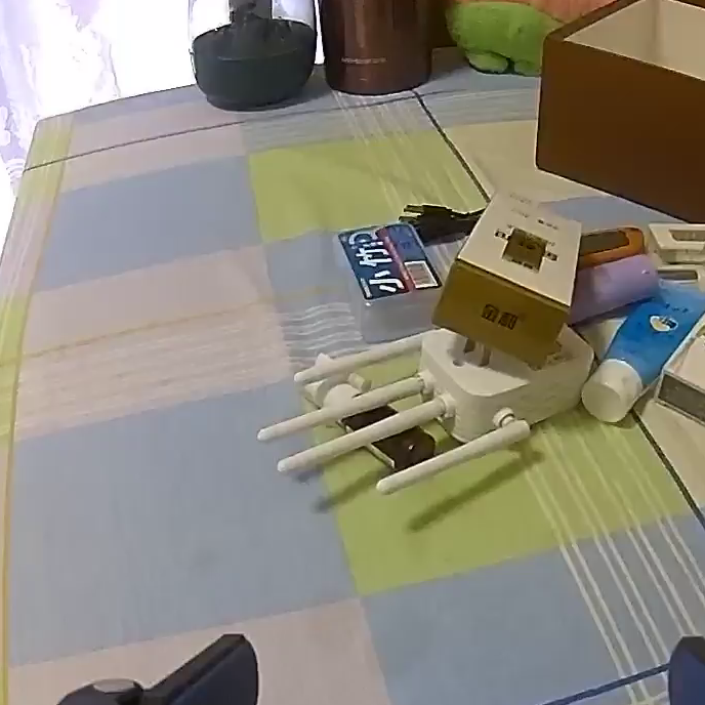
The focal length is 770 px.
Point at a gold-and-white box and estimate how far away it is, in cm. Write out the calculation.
Pixel: (512, 278)
Edge pixels: (459, 254), (569, 301)
Span in the image = √((569 − 459)² + (301 − 254)²) = 120 px
Real span ≈ 5.6 cm
Distance = focal length × real span ÷ span in the image = 770 × 5.6 ÷ 120 = 35.9 cm
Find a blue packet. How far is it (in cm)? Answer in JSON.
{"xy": [384, 273], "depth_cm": 45.0}
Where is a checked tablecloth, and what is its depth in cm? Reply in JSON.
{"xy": [487, 590], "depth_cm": 34.6}
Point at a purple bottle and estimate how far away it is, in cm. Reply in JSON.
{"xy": [615, 288], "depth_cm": 45.9}
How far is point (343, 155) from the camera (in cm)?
60.2
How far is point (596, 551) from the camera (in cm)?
36.0
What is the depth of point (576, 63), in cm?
50.4
